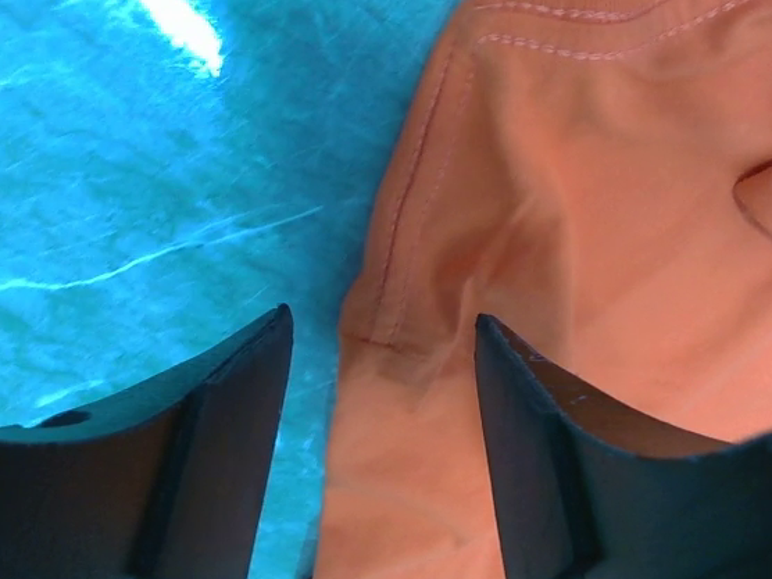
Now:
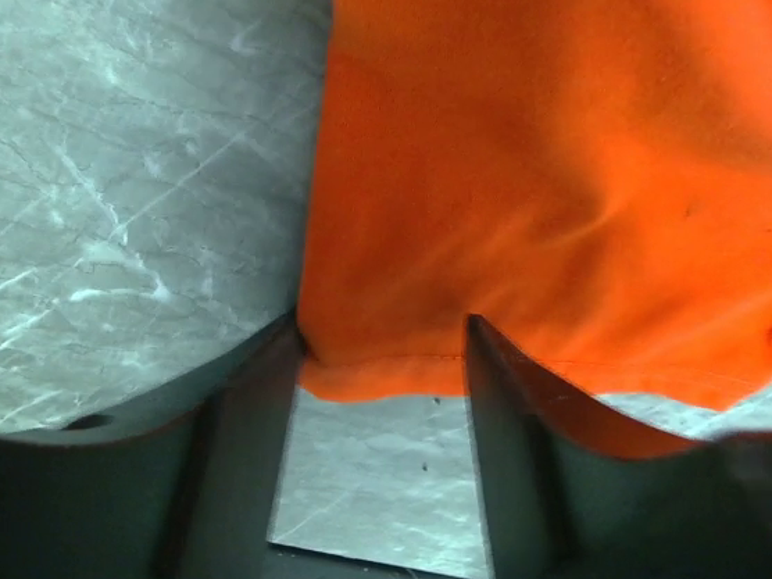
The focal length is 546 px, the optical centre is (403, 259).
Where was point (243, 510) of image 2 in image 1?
on the gripper
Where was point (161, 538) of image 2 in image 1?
on the gripper
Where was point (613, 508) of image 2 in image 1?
on the gripper
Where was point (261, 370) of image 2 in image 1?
on the gripper
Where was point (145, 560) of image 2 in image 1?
on the gripper
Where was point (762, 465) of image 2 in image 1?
on the gripper
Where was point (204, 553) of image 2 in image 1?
on the gripper
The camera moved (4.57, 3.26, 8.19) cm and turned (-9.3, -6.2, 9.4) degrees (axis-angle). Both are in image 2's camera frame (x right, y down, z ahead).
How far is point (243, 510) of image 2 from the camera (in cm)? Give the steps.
Same point in image 1: it moves with the camera, so can't triangulate
Estimated depth ≈ 9.6 cm
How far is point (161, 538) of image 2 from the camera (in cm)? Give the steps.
Same point in image 1: it moves with the camera, so can't triangulate
Estimated depth ≈ 6.6 cm
